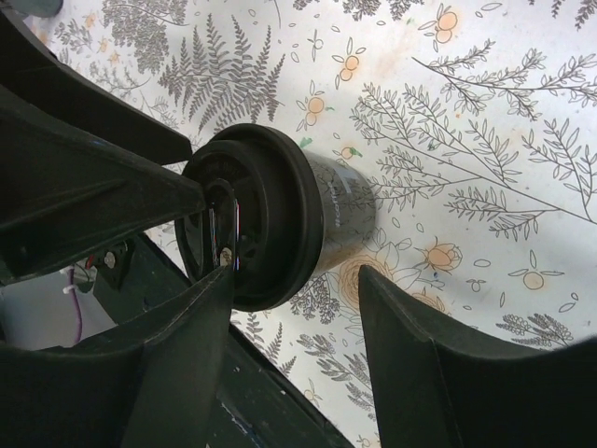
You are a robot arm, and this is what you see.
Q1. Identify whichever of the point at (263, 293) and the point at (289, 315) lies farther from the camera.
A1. That would be the point at (289, 315).

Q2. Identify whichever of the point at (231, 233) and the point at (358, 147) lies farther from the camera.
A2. That would be the point at (358, 147).

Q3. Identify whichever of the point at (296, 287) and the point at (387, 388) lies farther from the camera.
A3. That would be the point at (296, 287).

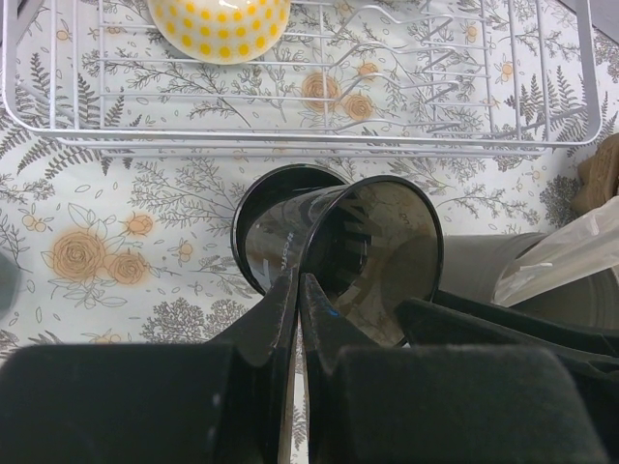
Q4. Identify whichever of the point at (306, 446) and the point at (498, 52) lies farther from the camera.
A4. That would be the point at (498, 52).

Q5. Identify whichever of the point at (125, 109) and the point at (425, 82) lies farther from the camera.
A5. That would be the point at (425, 82).

